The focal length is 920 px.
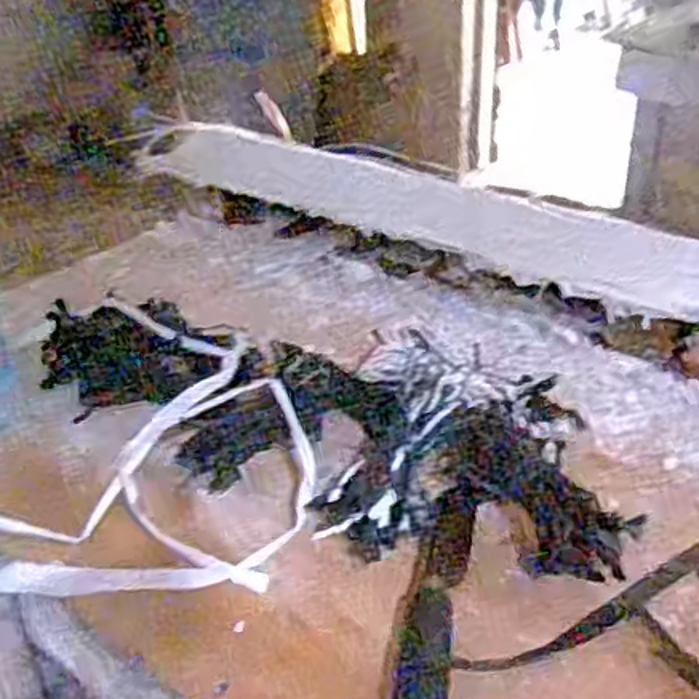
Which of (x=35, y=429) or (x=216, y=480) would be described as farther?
(x=35, y=429)

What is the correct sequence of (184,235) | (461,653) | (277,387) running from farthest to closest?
(184,235) → (277,387) → (461,653)

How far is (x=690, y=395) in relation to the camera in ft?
2.259

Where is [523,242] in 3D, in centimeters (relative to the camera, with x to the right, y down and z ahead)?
(14.6, -8.9, 78.3)

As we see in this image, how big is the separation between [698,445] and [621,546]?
0.481 feet

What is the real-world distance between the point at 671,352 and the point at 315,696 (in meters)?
0.397

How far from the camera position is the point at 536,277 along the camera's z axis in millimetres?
750

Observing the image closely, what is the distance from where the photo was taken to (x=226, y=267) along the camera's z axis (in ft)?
2.898

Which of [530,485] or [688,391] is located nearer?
[530,485]

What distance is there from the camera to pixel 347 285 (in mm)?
858

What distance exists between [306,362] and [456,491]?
17.4 cm

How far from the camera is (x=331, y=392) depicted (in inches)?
26.35

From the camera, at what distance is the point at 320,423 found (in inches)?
25.74

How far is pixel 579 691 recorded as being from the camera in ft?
1.531

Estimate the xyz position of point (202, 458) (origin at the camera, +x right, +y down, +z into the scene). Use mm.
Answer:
(-97, 71, 596)

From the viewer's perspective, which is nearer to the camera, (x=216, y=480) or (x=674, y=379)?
(x=216, y=480)

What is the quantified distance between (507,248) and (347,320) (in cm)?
14.8

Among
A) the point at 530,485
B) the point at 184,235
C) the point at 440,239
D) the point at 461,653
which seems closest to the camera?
the point at 461,653

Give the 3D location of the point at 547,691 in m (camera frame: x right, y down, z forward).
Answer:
(0.103, 0.177, 0.469)

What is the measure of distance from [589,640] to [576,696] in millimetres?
39

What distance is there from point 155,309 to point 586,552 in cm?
39.0

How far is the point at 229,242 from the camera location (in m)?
0.930

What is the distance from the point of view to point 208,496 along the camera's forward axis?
59.3cm
